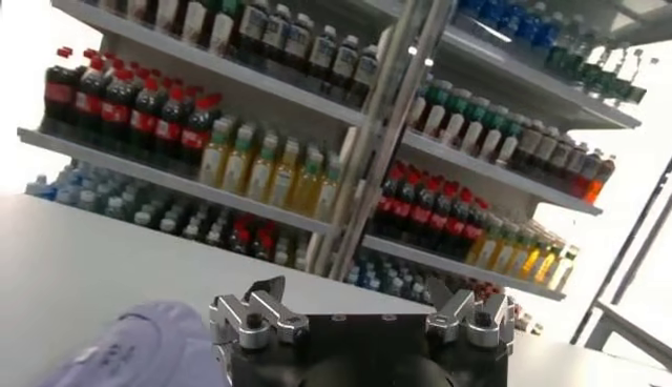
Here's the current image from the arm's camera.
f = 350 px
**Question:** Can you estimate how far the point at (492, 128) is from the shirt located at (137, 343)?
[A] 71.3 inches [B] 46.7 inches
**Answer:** [B]

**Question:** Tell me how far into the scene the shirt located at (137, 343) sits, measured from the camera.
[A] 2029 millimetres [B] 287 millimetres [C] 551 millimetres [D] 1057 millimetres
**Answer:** [B]

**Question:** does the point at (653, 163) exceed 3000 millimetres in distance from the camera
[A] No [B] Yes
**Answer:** [A]

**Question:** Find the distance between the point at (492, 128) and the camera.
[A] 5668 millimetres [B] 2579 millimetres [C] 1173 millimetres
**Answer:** [C]

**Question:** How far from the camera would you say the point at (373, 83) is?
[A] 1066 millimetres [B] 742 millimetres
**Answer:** [A]

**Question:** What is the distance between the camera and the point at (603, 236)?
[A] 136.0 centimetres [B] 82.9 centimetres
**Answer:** [A]

